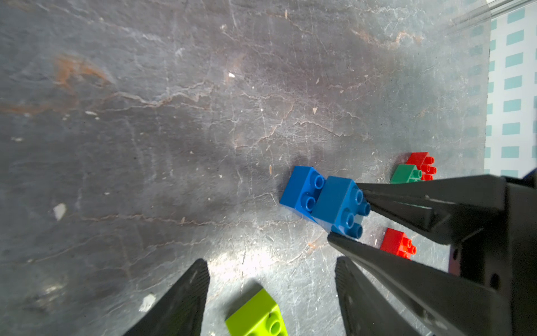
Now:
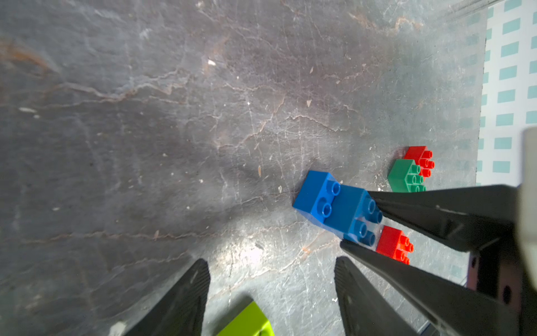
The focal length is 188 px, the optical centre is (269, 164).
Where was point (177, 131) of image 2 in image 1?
[202, 132]
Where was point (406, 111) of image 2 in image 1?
[408, 118]
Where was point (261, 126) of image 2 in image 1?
[273, 130]
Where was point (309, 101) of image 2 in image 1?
[315, 108]
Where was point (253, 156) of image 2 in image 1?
[265, 156]
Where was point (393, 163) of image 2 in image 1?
[395, 168]
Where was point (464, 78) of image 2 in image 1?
[467, 88]
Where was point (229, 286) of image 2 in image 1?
[242, 273]
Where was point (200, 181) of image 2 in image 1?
[220, 176]
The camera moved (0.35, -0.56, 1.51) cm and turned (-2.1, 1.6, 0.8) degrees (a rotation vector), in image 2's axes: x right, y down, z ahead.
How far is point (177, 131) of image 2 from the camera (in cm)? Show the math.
Match in image 1: (202, 132)
Lens distortion: small
Corrected for the turn = (202, 132) rotated by (2.1, -1.6, -0.8) degrees = (195, 125)
Disparity in x = 195 - 177 = 18 px
Pixels from centre = 195 - 269 = -74 px
Depth = (focal length * move right - pixels from centre * move ahead) / disparity = (188 * 0.35 - (-74) * 1.51) / 18 = (65.8 - (-111.74)) / 18 = 177.54 / 18 = 9.9 cm
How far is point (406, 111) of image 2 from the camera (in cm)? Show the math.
Match in image 1: (408, 118)
Lens distortion: small
Corrected for the turn = (408, 118) rotated by (2.1, -1.6, -0.8) degrees = (401, 110)
Disparity in x = 401 - 406 = -5 px, too small to triangulate
Depth ≈ 24.8 cm
